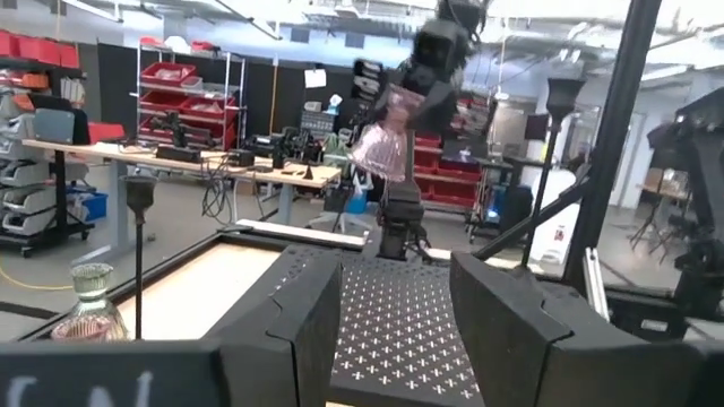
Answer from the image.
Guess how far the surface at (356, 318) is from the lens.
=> around 0.9 feet
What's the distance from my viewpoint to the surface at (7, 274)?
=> around 7.0 feet
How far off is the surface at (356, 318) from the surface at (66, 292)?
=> around 8.0 feet
